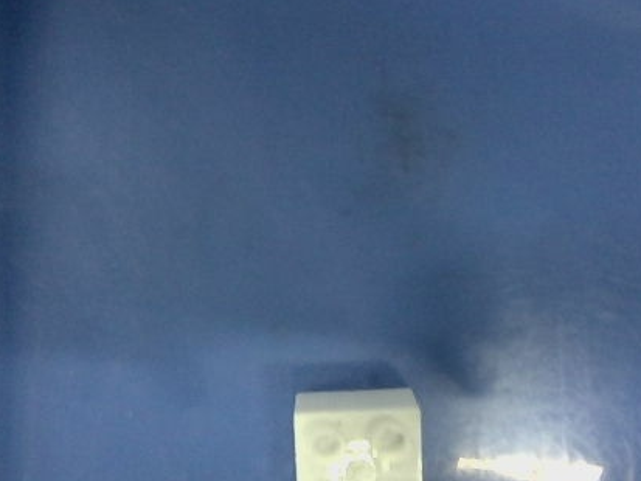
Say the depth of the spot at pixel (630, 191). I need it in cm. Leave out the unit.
19
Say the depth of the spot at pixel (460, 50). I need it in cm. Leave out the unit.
19
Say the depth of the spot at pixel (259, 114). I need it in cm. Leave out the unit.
19
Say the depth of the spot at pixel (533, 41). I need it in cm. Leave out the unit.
19
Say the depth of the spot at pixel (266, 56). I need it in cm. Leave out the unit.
19
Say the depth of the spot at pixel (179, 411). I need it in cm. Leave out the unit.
20
